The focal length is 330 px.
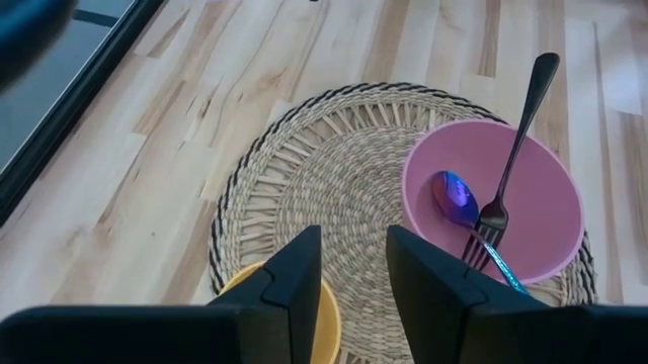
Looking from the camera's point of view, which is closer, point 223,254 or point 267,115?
point 223,254

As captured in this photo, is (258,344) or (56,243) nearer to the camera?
(258,344)

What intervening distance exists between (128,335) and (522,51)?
0.539 meters

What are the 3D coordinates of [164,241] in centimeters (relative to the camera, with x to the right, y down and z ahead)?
(-16.8, 5.8, 33.8)

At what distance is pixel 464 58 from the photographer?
0.439 m

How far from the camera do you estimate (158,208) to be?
0.354 metres

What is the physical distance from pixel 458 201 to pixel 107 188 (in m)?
0.374

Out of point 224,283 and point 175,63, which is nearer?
point 224,283

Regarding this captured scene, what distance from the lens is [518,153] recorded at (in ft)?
1.014

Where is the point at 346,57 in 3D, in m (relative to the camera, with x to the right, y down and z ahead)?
(0.028, -0.174, 0.441)

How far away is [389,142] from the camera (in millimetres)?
381

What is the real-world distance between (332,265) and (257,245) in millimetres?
78

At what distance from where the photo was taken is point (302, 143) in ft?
1.255

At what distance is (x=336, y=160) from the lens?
371 millimetres

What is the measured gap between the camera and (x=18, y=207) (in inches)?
13.97

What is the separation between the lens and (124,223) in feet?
1.138
